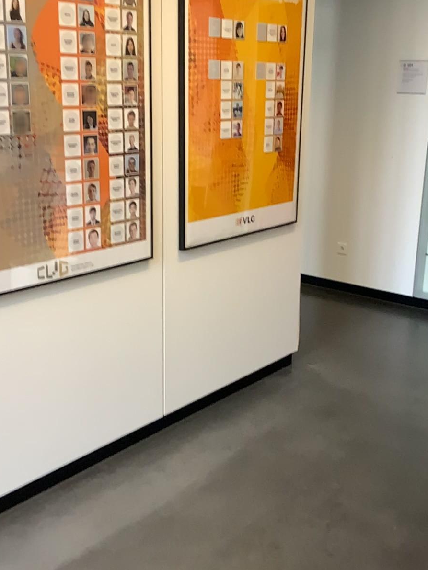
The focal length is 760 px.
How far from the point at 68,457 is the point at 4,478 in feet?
1.00

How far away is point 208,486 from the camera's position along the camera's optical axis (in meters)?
3.05

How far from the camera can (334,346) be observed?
15.2 feet

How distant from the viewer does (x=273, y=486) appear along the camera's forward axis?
10.0ft

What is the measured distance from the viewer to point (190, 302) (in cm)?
355

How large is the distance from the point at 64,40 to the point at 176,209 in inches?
36.0

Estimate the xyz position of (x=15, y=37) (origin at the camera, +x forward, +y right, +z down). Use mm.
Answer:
(2513, -643, -803)

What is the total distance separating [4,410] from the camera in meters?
2.79

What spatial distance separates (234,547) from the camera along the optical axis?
2661mm

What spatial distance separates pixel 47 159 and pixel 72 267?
0.42 metres

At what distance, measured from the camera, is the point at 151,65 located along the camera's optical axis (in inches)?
120

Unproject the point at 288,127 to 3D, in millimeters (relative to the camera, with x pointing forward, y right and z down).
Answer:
(3760, 366, -781)

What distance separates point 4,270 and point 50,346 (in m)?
0.39

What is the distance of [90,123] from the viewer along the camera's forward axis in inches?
111

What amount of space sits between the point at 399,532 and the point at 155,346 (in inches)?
51.0

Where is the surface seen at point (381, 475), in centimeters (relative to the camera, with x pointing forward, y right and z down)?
(315, 70, 79)

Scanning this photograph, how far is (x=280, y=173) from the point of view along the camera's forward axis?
12.6 ft
